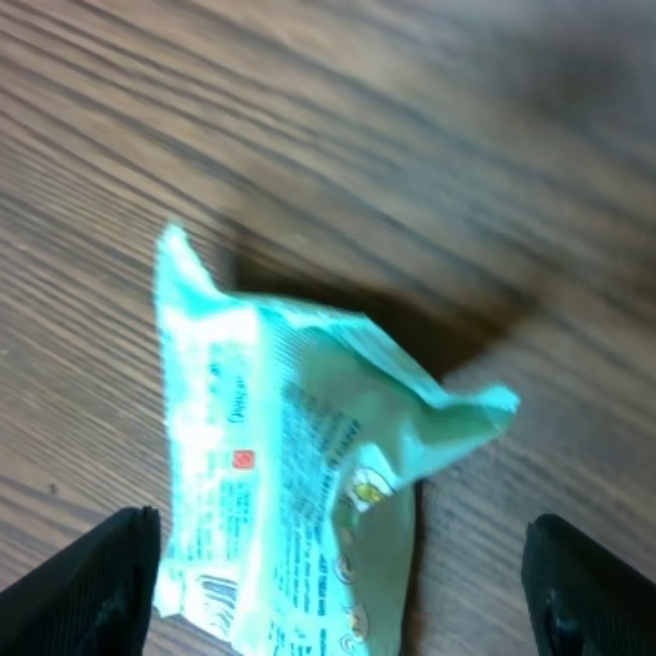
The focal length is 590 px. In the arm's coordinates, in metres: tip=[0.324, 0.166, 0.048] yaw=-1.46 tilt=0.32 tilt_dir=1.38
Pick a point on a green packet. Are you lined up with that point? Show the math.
Green packet: pixel (316, 421)
Where the gripper would land: (369, 481)
Gap right in the image: about -0.012 m
Gap up in the image: about 0.009 m
Image right, in the arm's axes = (cos(yaw), sin(yaw)) = (cos(-1.46), sin(-1.46)) = (0.111, -0.994)
Image up, in the arm's axes = (-sin(yaw), cos(yaw)) = (0.994, 0.111)
Move = gap right * image right + gap up * image up = -0.012 * (0.111, -0.994) + 0.009 * (0.994, 0.111) = (0.008, 0.013) m
Target = tip + move = (0.324, 0.166) + (0.008, 0.013) = (0.332, 0.179) m
Length of the move = sqrt(0.008^2 + 0.013^2) = 0.015 m
Lined up (within 0.02 m)? 0.015 < 0.02, so yes
